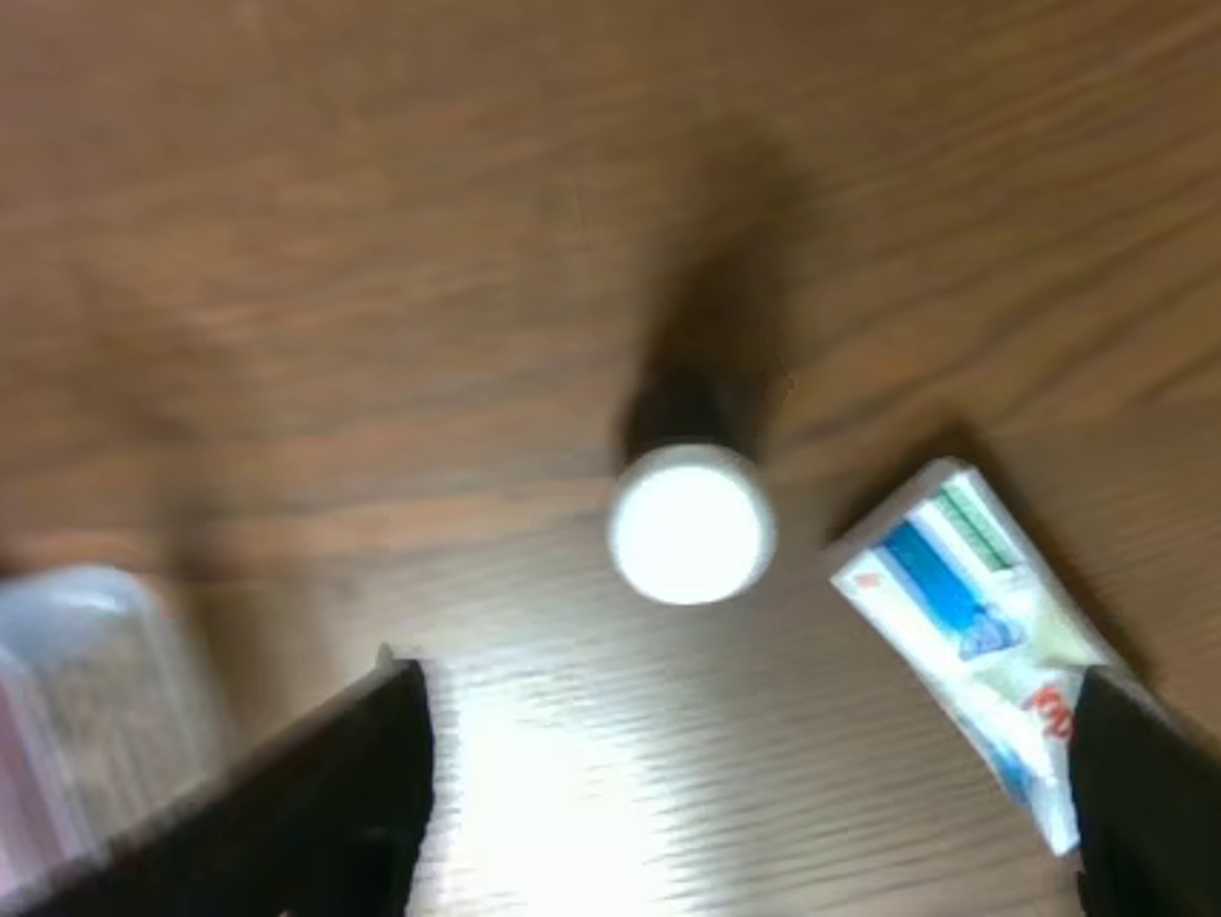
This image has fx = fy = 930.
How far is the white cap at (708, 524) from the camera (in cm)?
18.5
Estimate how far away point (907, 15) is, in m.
0.28
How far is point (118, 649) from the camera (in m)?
0.27
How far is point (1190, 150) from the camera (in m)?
0.29
